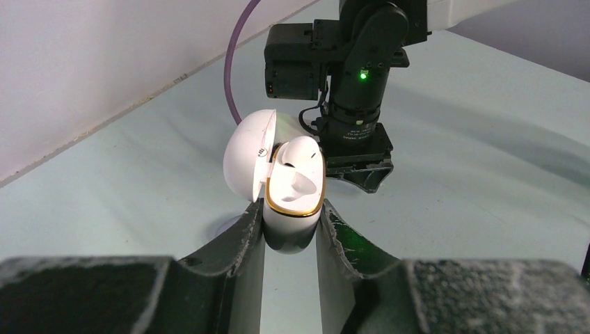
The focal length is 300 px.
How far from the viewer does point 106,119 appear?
557mm

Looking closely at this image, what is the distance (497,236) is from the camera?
0.41 m

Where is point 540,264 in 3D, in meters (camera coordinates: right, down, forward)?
(0.028, 0.011, 0.034)

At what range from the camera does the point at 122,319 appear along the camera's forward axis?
3.0 centimetres

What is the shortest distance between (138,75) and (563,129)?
784mm

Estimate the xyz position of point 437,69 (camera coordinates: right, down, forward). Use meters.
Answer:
(0.299, -0.208, 0.632)

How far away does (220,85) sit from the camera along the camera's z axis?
23.64 inches

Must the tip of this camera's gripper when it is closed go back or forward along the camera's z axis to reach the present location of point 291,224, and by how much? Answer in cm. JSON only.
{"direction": "back", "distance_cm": 4.0}

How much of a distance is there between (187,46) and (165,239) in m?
0.40

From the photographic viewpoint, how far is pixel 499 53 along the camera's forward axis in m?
0.67

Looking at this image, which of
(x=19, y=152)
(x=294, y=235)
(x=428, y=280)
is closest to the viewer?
(x=428, y=280)

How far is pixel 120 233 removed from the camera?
411 millimetres

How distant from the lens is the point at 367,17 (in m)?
0.23

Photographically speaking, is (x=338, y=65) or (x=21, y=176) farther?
(x=21, y=176)

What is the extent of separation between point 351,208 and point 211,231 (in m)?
0.20

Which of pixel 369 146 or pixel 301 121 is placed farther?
pixel 301 121

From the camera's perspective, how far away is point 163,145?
0.51 meters

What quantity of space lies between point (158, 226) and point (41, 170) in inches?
9.34

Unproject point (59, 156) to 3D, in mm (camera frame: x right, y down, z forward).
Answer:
(-395, -18, 492)

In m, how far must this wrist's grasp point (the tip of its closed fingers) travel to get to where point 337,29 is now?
0.20

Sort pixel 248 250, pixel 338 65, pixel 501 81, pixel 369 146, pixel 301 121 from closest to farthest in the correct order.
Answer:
1. pixel 248 250
2. pixel 338 65
3. pixel 369 146
4. pixel 301 121
5. pixel 501 81

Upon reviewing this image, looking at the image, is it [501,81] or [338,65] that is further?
[501,81]

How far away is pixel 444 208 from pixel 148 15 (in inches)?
22.78

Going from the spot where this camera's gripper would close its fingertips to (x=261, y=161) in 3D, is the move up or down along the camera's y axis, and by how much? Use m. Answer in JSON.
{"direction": "up", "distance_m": 0.021}

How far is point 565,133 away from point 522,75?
0.537 feet

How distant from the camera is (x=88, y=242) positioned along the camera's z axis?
0.40 meters

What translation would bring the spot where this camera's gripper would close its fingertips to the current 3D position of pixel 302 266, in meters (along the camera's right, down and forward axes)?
(0.008, 0.109, 0.235)
